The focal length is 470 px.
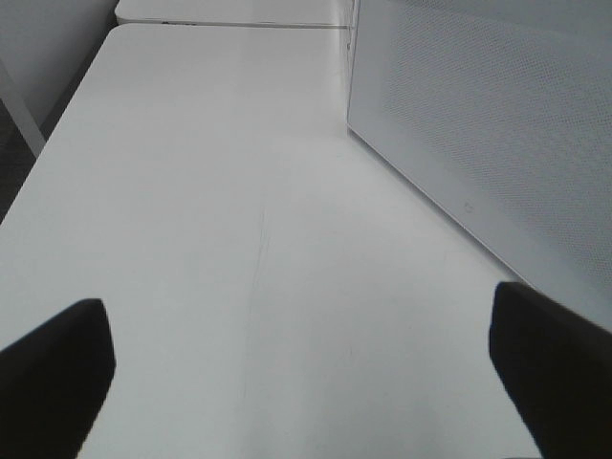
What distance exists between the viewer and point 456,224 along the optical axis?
461 mm

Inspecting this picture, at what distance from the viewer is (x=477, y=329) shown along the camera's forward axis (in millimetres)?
389

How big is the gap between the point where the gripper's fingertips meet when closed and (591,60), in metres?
0.263

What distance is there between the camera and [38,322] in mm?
395

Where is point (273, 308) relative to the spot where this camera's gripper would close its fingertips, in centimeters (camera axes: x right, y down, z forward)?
(-2.6, 5.4, 28.2)

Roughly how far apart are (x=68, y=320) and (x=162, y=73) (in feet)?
1.906

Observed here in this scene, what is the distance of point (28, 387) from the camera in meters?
0.087

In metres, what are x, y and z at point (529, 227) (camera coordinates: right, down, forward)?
(0.179, 0.015, 0.378)

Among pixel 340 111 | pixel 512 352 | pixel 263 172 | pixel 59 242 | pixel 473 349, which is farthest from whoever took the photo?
pixel 340 111

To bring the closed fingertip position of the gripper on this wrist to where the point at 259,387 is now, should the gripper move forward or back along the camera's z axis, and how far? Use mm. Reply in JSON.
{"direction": "forward", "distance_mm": 238}

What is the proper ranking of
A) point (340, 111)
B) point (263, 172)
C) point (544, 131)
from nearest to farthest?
point (544, 131)
point (263, 172)
point (340, 111)

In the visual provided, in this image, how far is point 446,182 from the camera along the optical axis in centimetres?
44.2

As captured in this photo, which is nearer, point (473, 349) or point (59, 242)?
point (473, 349)

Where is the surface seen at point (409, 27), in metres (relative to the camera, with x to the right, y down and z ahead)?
(0.088, -0.152, 0.398)

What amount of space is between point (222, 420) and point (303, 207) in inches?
8.29

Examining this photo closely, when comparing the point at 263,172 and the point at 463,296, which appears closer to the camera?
the point at 463,296

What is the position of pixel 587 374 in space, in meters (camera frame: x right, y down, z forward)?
(0.051, 0.030, 0.086)

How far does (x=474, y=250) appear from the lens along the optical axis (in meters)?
0.440

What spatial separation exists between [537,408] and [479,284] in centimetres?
33.1

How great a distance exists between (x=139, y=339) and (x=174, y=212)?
0.443ft

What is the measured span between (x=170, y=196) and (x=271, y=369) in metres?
0.214

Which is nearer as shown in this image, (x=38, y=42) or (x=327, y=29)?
(x=38, y=42)

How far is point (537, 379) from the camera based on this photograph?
102 millimetres

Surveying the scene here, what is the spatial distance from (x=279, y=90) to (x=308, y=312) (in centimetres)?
31.4

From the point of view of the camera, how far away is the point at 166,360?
0.374 m

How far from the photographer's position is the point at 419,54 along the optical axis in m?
0.402

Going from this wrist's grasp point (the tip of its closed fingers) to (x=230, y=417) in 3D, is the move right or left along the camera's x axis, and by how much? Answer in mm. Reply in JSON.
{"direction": "left", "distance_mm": 53}
